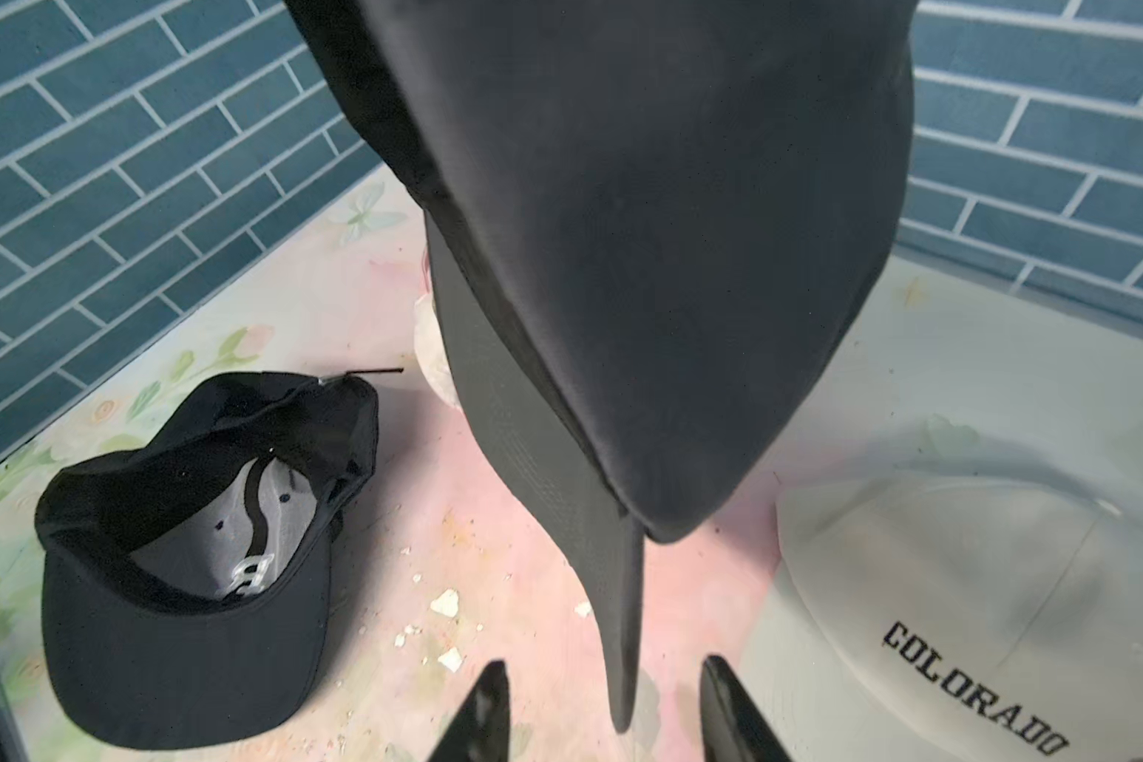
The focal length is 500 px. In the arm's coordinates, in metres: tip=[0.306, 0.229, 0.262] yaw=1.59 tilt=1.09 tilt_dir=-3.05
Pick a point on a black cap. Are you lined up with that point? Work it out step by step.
Black cap: pixel (181, 548)
Going straight down, the gripper lands at: (653, 747)
Gap right in the picture ~ -0.365 m
Gap up in the picture ~ 0.121 m
Picture right, in the arm's axes = (cos(yaw), sin(yaw)) = (cos(1.59), sin(1.59)) = (-0.019, 1.000)
Picture up, in the arm's axes = (-sin(yaw), cos(yaw)) = (-1.000, -0.019)
Move = gap right * picture right + gap up * picture up = -0.365 * (-0.019, 1.000) + 0.121 * (-1.000, -0.019) = (-0.114, -0.367) m
Goal = tip + move = (0.306, 0.229) + (-0.114, -0.367) = (0.192, -0.138) m
Length of the move = sqrt((-0.114)**2 + (-0.367)**2) = 0.384 m
Lined up (within 0.02 m)? 0.384 >= 0.02, so no
